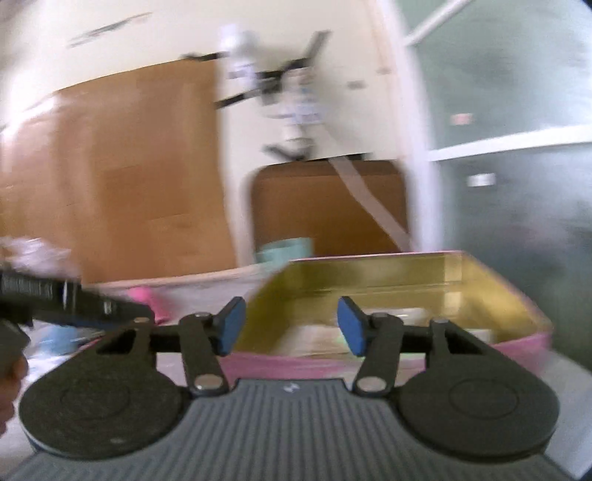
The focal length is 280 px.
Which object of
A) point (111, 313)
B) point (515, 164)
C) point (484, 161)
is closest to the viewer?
point (111, 313)

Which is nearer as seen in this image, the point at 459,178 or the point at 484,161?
the point at 484,161

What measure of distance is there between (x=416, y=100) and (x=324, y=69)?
21.5cm

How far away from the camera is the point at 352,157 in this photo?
1.791 ft

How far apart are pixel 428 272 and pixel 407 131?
0.318 metres

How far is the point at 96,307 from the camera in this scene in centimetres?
12.6

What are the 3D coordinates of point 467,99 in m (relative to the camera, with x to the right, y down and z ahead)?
(0.305, -0.250, 0.370)

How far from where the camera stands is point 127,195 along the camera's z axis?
19.38 inches

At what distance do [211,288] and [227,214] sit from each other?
0.152 meters

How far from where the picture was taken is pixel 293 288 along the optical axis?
17.39 inches

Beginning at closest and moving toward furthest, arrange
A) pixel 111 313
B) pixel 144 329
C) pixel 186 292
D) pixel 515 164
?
pixel 144 329
pixel 111 313
pixel 515 164
pixel 186 292

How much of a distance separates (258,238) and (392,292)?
0.870 feet

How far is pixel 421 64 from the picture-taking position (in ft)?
1.510

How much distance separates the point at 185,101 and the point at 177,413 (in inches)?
23.27

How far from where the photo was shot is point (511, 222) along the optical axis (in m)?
0.331

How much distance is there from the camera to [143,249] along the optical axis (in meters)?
0.513

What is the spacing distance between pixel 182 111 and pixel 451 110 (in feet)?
1.767

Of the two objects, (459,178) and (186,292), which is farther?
(186,292)

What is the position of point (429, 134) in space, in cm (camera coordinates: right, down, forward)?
(27.4, -21.9, 48.7)

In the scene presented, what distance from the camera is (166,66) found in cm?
47.2

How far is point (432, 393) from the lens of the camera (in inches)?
1.96

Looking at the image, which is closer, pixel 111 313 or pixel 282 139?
pixel 111 313

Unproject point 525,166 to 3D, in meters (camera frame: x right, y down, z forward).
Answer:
(0.333, -0.107, 0.281)
